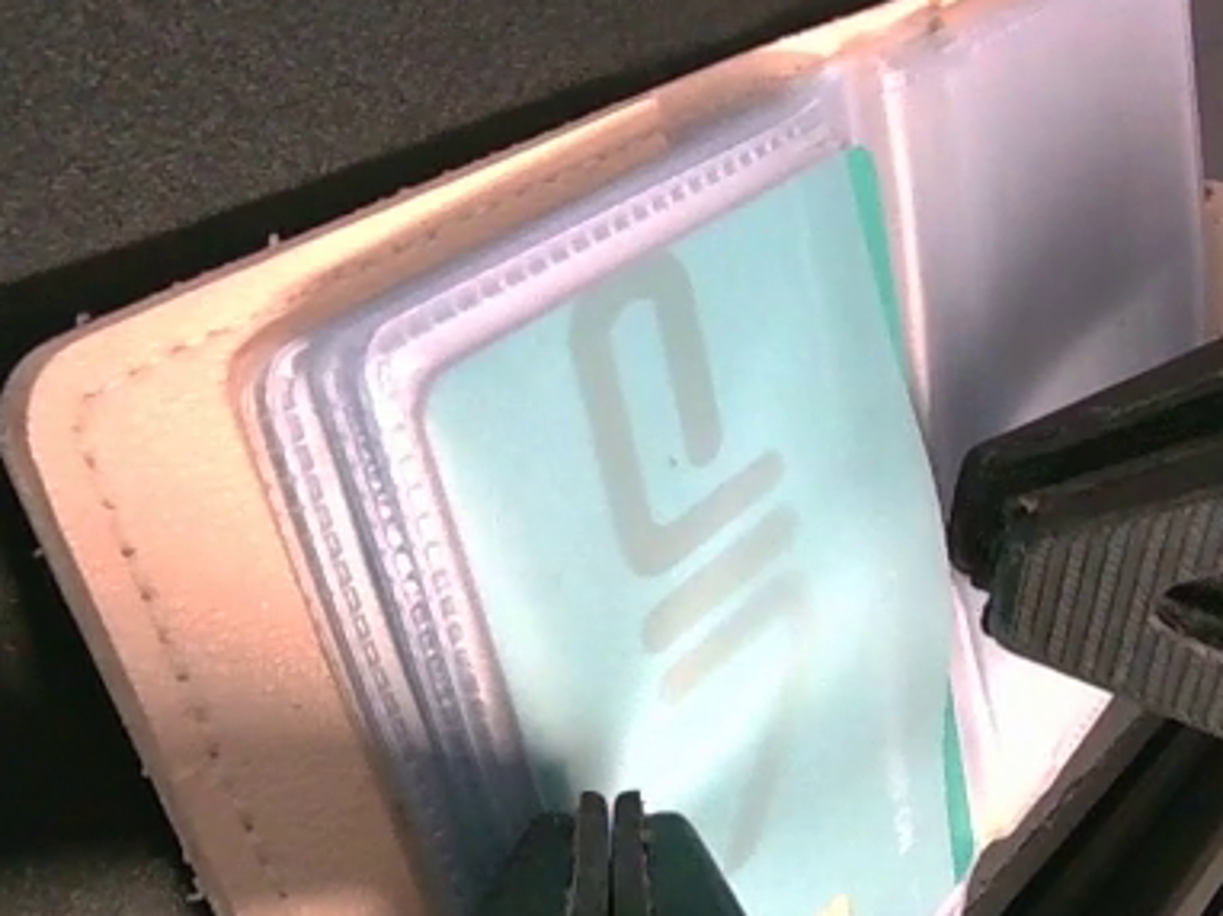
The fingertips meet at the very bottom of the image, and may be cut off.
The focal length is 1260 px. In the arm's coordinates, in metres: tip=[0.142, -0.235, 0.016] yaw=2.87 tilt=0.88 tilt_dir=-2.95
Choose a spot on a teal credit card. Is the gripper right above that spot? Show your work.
Teal credit card: pixel (683, 466)
Where the gripper would land: (501, 834)
Offset right in the picture ≈ 0.010 m
Offset up in the picture ≈ 0.031 m
Picture right, in the arm's axes = (cos(yaw), sin(yaw)) = (cos(2.87), sin(2.87)) = (-0.963, 0.268)
Picture up, in the arm's axes = (-sin(yaw), cos(yaw)) = (-0.268, -0.963)
Move = offset right * picture right + offset up * picture up = 0.010 * (-0.963, 0.268) + 0.031 * (-0.268, -0.963) = (-0.018, -0.027) m
New position = tip + move = (0.142, -0.235) + (-0.018, -0.027) = (0.124, -0.262) m
Distance to move = sqrt((-0.018)^2 + (-0.027)^2) = 0.032 m
Lined up (within 0.02 m)? 0.032 >= 0.02, so no
